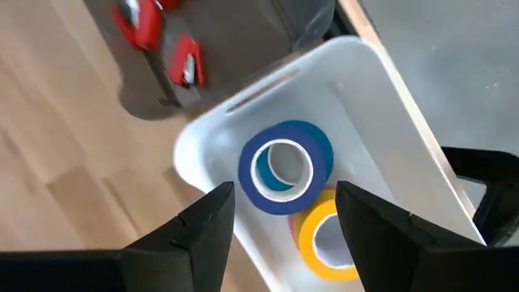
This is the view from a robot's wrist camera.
Question: how much distance between gripper fingers and the white bin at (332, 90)
(Unit: cm)
Answer: 13 cm

Question: whats the distance gripper tips -> the blue tape roll at (287, 202)
(Unit: cm)
Answer: 7 cm

Question: What direction, left or right, puts the gripper in line with the yellow roll at (316, 228)?
Answer: right

Question: Quick check: fingertips to the yellow roll at (316, 228), along the approach axis, how far? (Unit: cm)
Answer: 5 cm

